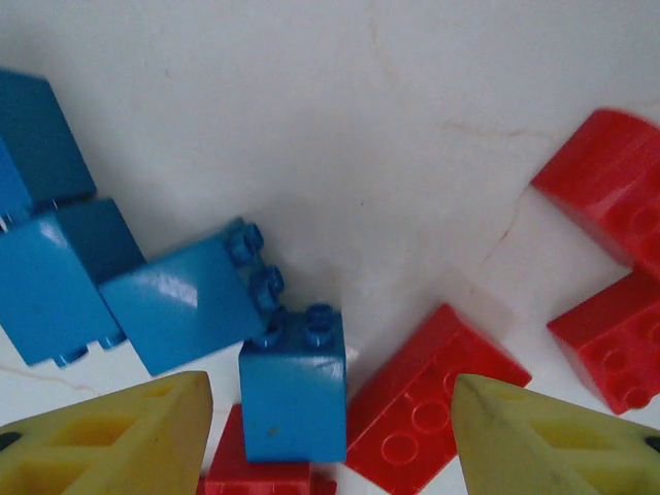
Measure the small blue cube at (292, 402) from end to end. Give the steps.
Actual size ≈ 4.8 cm
Opposite edges: (291, 311), (294, 461)
Size in the image = sqrt((294 - 291)^2 + (461 - 311)^2) = 150 px
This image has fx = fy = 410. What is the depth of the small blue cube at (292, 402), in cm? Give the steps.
Distance = focal length * actual size / size in the image = 410 * 4.8 / 150 = 13.1 cm
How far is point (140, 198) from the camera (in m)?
0.139
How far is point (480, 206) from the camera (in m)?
0.140
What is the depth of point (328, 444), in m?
0.126
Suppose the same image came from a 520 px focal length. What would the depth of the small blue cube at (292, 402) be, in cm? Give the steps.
Distance = focal length * actual size / size in the image = 520 * 4.8 / 150 = 16.6 cm
